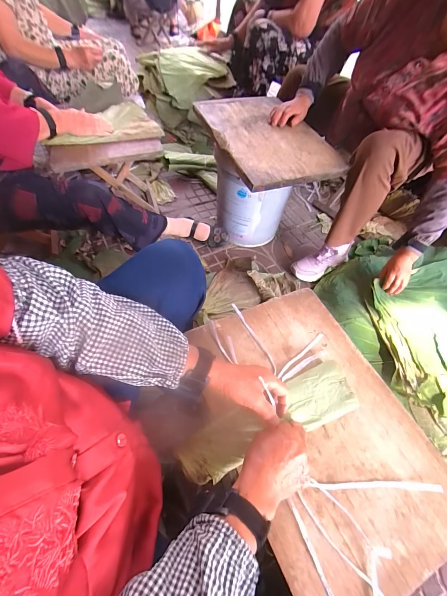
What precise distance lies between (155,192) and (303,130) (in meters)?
0.680

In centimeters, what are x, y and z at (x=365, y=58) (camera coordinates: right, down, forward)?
(38.6, -64.9, 78.3)

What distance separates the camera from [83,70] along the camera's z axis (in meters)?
1.077

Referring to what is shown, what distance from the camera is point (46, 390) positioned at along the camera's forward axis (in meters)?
0.238

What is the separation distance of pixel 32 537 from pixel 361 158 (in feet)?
3.047

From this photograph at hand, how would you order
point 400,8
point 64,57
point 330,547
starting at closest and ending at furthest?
point 330,547, point 400,8, point 64,57

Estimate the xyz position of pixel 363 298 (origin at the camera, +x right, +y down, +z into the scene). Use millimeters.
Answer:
(451, 5, 893)

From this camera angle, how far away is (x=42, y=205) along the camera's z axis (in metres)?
0.751

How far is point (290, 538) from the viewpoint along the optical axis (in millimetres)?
375

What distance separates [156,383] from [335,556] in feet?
1.156

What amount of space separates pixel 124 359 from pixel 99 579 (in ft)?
0.641

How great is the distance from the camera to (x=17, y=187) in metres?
0.746

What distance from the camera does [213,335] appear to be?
1.809 ft

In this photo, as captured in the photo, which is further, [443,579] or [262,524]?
[443,579]

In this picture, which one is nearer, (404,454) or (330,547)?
(330,547)

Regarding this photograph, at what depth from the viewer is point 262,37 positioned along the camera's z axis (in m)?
1.111

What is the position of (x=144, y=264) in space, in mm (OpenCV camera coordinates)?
(-129, -52, 440)

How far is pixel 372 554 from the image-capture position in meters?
0.369

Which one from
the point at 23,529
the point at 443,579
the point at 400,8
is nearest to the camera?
the point at 23,529

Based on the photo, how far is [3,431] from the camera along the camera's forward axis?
0.185m

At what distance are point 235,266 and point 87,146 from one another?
60.2 centimetres

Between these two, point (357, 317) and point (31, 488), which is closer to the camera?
point (31, 488)

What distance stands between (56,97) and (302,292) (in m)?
1.282
